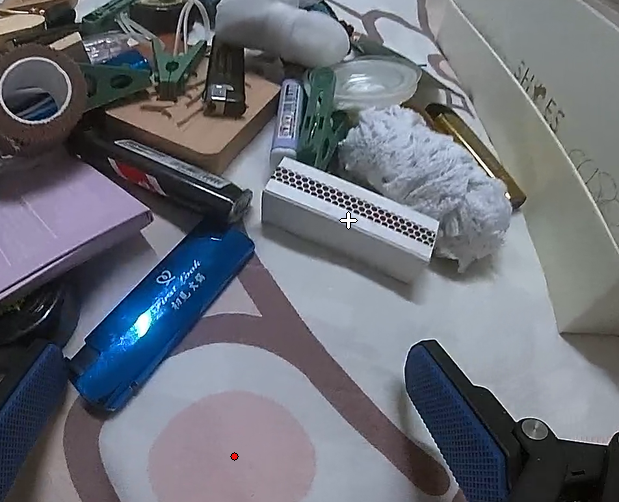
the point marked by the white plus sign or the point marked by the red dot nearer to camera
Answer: The point marked by the red dot is closer.
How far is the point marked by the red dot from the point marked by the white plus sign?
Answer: It's about 85 mm.
